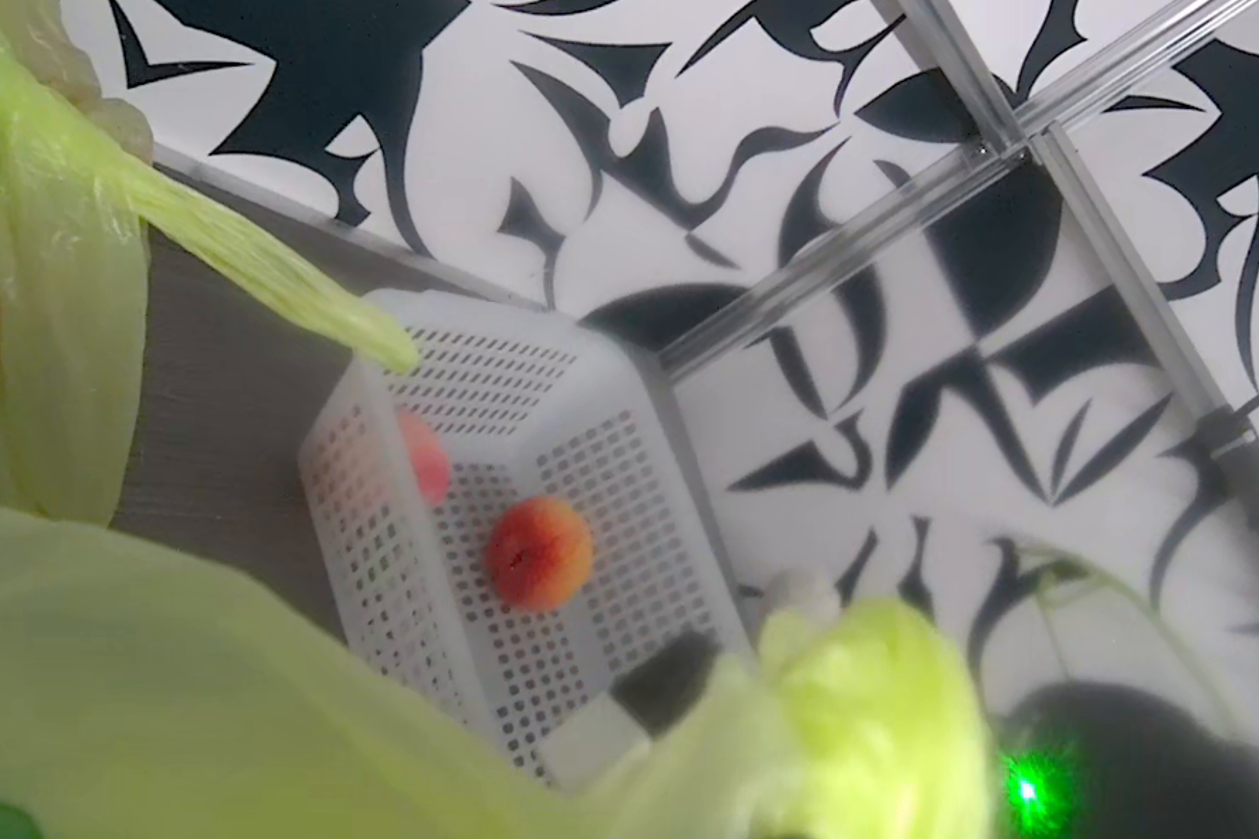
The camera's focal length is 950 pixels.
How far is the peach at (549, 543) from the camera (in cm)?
57.2
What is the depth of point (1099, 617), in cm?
81.6
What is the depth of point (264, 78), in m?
0.584
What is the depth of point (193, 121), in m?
0.587
